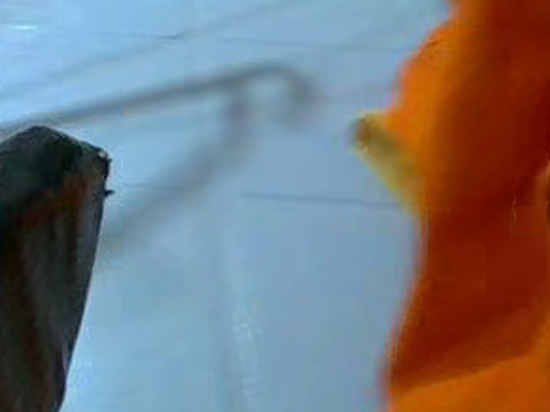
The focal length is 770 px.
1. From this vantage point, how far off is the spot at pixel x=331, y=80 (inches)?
It's roughly 13.6 inches from the lens.
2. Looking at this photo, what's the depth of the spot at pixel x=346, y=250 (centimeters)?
Maybe 26.2 centimeters.
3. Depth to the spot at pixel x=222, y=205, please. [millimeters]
Somewhere near 276 millimeters.
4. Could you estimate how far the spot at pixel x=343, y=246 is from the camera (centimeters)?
The depth is 26.3 centimeters.
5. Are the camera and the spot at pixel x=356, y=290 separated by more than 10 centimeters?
yep
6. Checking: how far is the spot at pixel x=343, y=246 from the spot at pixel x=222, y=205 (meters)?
Somewhere around 0.046 meters.
